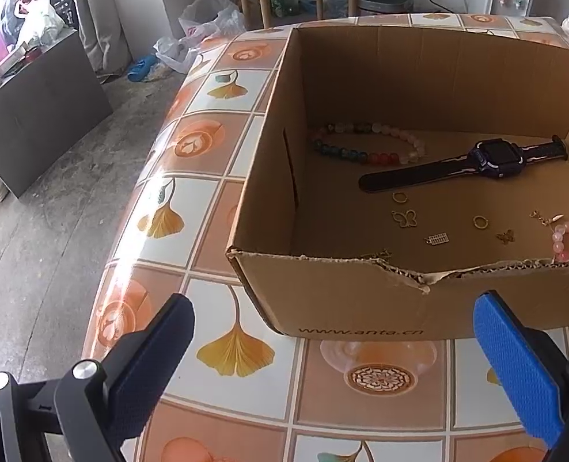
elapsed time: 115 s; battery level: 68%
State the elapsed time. The elapsed time is 115 s.
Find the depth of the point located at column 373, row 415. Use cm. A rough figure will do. about 19 centimetres
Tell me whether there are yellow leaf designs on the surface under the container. Yes, there are.
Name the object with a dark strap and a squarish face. A smartwatch
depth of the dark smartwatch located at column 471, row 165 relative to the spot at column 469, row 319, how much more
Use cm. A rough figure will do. about 11 centimetres
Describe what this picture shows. An open cardboard box holding a watch, beaded bracelets and small metal charms sits on a patterned tablecloth-like surface, with two blue-padded gripper fingers in front of it.
